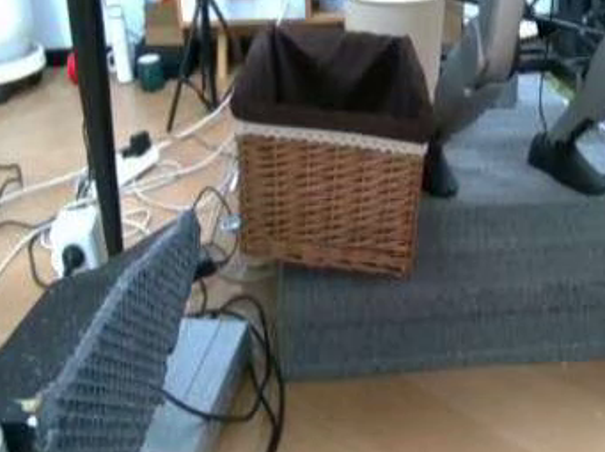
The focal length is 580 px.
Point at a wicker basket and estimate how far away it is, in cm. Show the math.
Position in the image: (329, 197)
Opposite edges: (242, 190), (418, 209)
Apparent span = sqrt((418 - 242)**2 + (209 - 190)**2) = 177 px
True span ~ 28.8 cm
Distance = focal length * true span / apparent span = 580 * 28.8 / 177 = 94.4 cm
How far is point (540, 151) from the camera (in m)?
1.322
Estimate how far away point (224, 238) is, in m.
1.337
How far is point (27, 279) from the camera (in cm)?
121.5
